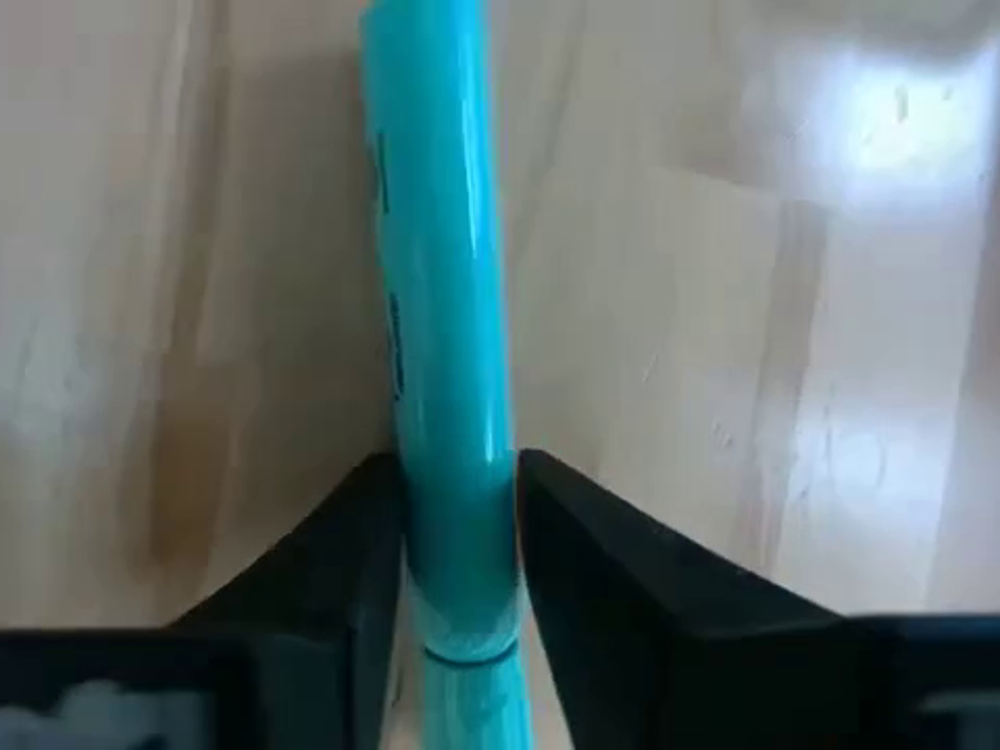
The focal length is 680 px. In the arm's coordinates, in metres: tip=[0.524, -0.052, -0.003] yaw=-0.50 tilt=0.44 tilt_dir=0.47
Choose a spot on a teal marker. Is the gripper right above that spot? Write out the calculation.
Teal marker: pixel (440, 357)
Where the gripper would land: (470, 483)
Offset right in the picture: about -0.011 m
Offset up in the picture: about 0.019 m
Picture right, in the arm's axes = (cos(yaw), sin(yaw)) = (cos(-0.50), sin(-0.50)) = (0.878, -0.479)
Picture up, in the arm's axes = (-sin(yaw), cos(yaw)) = (0.479, 0.878)
Move = offset right * picture right + offset up * picture up = -0.011 * (0.878, -0.479) + 0.019 * (0.479, 0.878) = (-0.001, 0.022) m
Target = tip + move = (0.524, -0.052) + (-0.001, 0.022) = (0.523, -0.030) m
Distance to move = sqrt((-0.001)^2 + 0.022^2) = 0.022 m
Lined up (within 0.02 m)? 0.022 >= 0.02, so no
